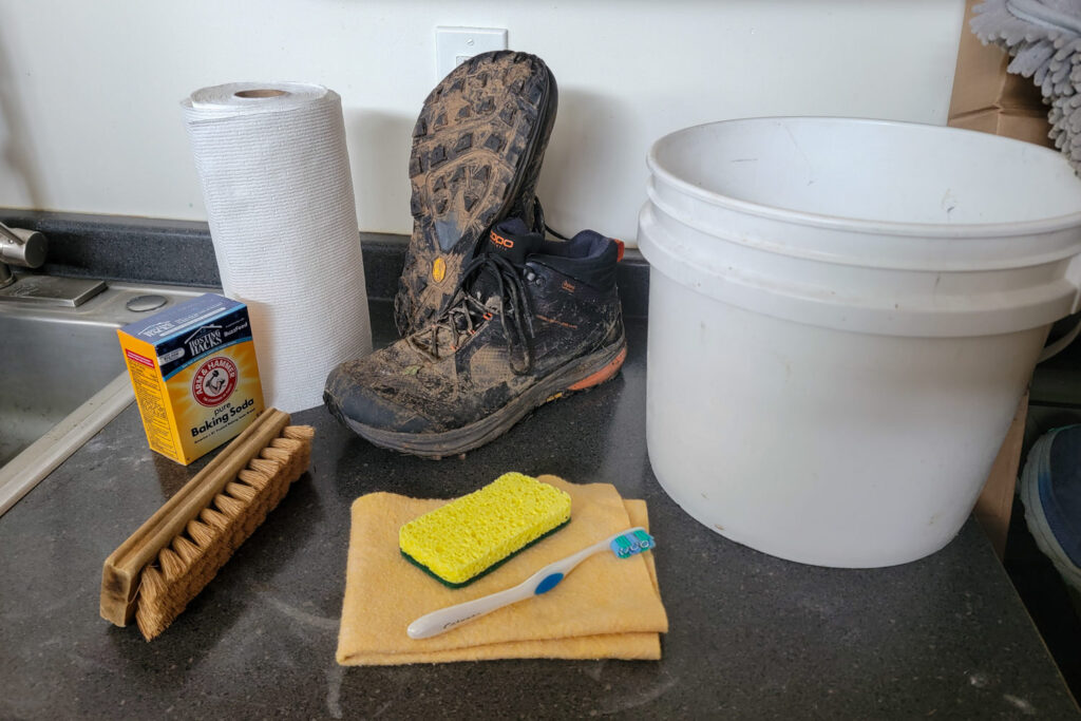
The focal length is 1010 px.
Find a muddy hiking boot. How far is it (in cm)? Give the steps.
Position in the image: (492, 346)
Opposite edges: (358, 433), (620, 253)
Apparent size = √((620 - 358)² + (433 - 253)²) = 318 px
Real size ≈ 27.0 cm
Distance = focal length × real size / apparent size = 1010 × 27.0 / 318 = 85.8 cm
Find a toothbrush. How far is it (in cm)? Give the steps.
Position in the image: (529, 585)
Opposite edges: (410, 634), (649, 535)
Apparent size = √((649 - 410)² + (634 - 535)²) = 259 px
Real size ≈ 17.4 cm
Distance = focal length × real size / apparent size = 1010 × 17.4 / 259 = 67.9 cm
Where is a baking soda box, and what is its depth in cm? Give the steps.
Position in the image: (192, 375)
Opposite edges: (190, 461), (201, 296)
Apparent size = √((201 - 190)² + (461 - 296)²) = 165 px
Real size ≈ 13.3 cm
Distance = focal length × real size / apparent size = 1010 × 13.3 / 165 = 81.4 cm
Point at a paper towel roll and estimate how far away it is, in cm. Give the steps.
Position in the image: (285, 228)
Opposite edges: (253, 86), (318, 403)
Apparent size = √((318 - 253)² + (403 - 86)²) = 324 px
Real size ≈ 26.9 cm
Distance = focal length × real size / apparent size = 1010 × 26.9 / 324 = 83.9 cm
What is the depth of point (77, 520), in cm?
76.3
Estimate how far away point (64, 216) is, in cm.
110.2
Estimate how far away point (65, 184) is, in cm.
110.5
